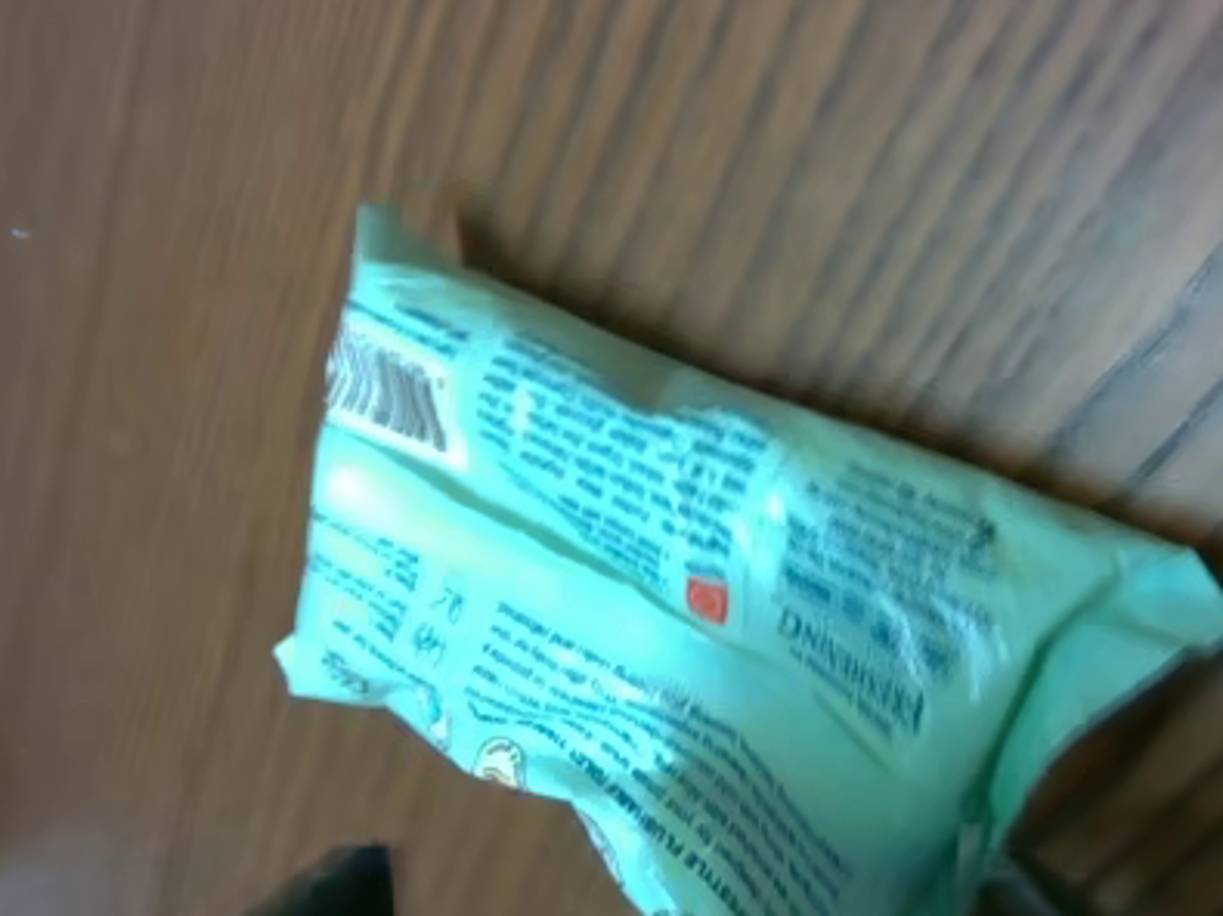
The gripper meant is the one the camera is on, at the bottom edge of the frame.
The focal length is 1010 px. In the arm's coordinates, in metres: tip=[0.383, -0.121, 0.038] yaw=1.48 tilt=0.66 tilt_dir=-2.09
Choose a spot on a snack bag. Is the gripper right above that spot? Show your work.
Snack bag: pixel (735, 626)
Spot straight below the gripper: (783, 826)
Offset right in the picture ≈ -0.008 m
Offset up in the picture ≈ 0.020 m
Picture right, in the arm's axes = (cos(yaw), sin(yaw)) = (cos(1.48), sin(1.48)) = (0.091, 0.996)
Picture up, in the arm's axes = (-sin(yaw), cos(yaw)) = (-0.996, 0.091)
Move = offset right * picture right + offset up * picture up = -0.008 * (0.091, 0.996) + 0.020 * (-0.996, 0.091) = (-0.021, -0.006) m
Goal = tip + move = (0.383, -0.121) + (-0.021, -0.006) = (0.362, -0.127) m
Distance to move = sqrt((-0.021)^2 + (-0.006)^2) = 0.022 m
Lined up (within 0.02 m)? 0.022 >= 0.02, so no
